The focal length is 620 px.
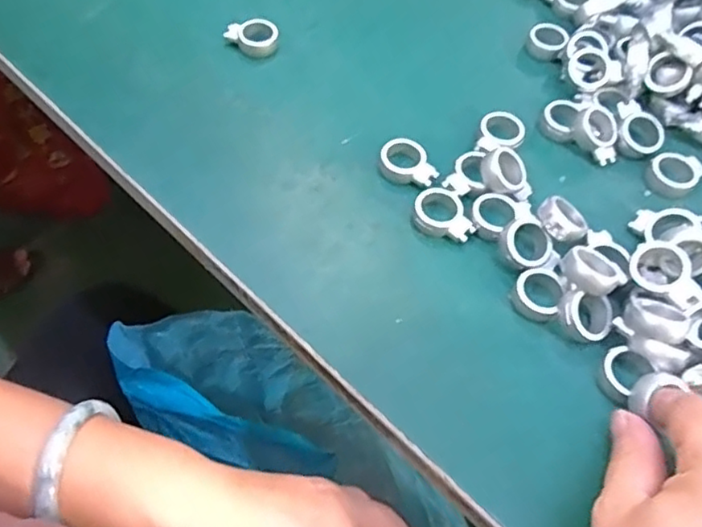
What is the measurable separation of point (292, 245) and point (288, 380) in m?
0.169

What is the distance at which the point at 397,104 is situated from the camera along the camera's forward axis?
0.378m

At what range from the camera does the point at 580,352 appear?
0.303m

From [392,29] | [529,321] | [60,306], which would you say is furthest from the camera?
[60,306]

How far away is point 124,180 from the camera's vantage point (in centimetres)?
32.8

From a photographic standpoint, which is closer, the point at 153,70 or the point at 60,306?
the point at 153,70

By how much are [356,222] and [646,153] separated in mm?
176

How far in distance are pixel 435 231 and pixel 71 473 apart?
209 millimetres

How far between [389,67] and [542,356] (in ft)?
0.677

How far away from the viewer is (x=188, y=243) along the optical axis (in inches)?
12.54

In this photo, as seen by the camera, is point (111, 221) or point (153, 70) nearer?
point (153, 70)

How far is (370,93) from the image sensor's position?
1.251ft

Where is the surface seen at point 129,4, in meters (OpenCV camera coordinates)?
(-0.151, -0.177, 0.409)

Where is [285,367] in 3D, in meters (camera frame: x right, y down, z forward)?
(-0.050, 0.079, 0.467)

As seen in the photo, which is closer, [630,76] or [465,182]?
[465,182]

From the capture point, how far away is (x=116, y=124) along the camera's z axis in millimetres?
351

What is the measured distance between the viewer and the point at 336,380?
0.941ft

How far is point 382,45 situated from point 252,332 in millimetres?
218

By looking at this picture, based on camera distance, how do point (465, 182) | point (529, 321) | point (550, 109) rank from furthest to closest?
point (550, 109) > point (465, 182) > point (529, 321)

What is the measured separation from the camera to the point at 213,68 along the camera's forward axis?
1.245 feet

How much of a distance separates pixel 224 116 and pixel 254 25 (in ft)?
0.247

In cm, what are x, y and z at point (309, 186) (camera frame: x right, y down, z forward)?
(-2.3, -4.3, 34.4)

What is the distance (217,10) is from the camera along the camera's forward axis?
40.9 cm
